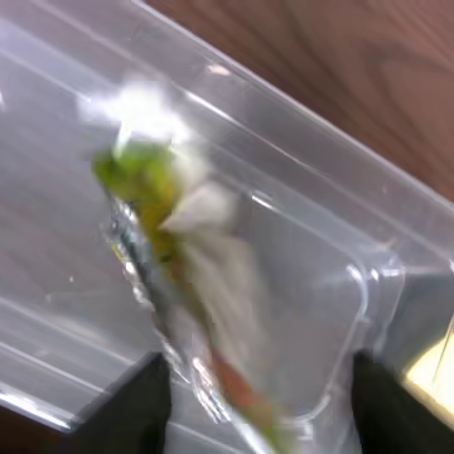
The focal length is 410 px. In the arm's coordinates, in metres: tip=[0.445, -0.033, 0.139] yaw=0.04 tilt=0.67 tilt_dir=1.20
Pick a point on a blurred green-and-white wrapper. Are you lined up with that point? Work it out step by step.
Blurred green-and-white wrapper: pixel (164, 227)
Spot straight below the gripper: (177, 325)
Gap right in the picture ≈ -0.009 m
Gap up in the picture ≈ 0.053 m
Picture right, in the arm's axes = (cos(yaw), sin(yaw)) = (cos(0.04), sin(0.04)) = (0.999, 0.040)
Picture up, in the arm's axes = (-sin(yaw), cos(yaw)) = (-0.040, 0.999)
Move = gap right × picture right + gap up × picture up = -0.009 × (0.999, 0.040) + 0.053 × (-0.040, 0.999) = (-0.011, 0.053) m
Target = tip + move = (0.445, -0.033) + (-0.011, 0.053) = (0.434, 0.020) m
Length of the move = √((-0.011)² + 0.053²) = 0.054 m
Lined up (within 0.02 m)? 0.054 ≥ 0.02, so no
